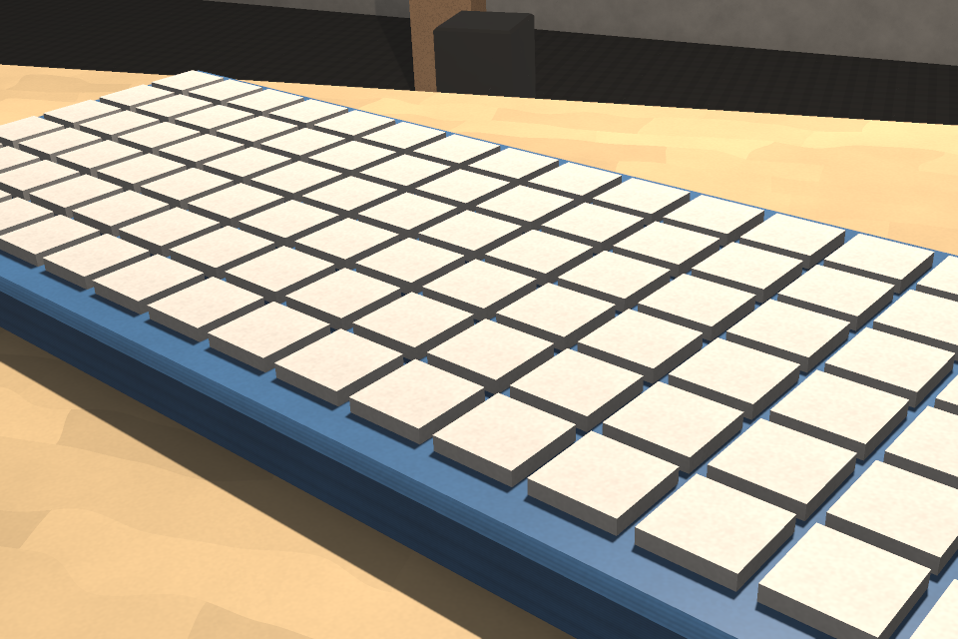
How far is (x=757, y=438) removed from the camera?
181mm

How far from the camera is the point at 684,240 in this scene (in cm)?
24.8

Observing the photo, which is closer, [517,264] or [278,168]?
[517,264]

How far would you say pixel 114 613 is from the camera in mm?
176

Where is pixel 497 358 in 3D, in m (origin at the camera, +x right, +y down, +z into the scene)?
(0.003, 0.007, 0.206)

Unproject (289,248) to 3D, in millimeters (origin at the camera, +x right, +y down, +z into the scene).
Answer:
(-40, -15, 252)

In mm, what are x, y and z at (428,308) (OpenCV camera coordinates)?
(-10, -2, 224)

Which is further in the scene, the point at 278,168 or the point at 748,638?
the point at 278,168

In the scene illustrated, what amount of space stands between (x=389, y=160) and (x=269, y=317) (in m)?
0.09

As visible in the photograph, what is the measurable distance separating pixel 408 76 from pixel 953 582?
2.54 m

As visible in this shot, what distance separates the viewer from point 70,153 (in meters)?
0.31

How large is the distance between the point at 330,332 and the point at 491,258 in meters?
0.04

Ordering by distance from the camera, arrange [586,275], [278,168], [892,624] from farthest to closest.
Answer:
[278,168] → [586,275] → [892,624]

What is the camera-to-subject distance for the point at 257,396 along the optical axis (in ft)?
0.67

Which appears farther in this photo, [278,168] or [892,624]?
[278,168]

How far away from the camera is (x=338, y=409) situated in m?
0.20

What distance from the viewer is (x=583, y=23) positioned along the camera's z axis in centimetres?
287.8

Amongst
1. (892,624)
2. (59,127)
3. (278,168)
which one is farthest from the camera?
(59,127)

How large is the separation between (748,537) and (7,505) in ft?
0.41

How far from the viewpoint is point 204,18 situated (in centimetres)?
319.4

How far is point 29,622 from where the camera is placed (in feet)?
0.58

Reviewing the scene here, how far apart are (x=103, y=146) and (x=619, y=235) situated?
149 millimetres

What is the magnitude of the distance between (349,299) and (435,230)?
0.118 feet
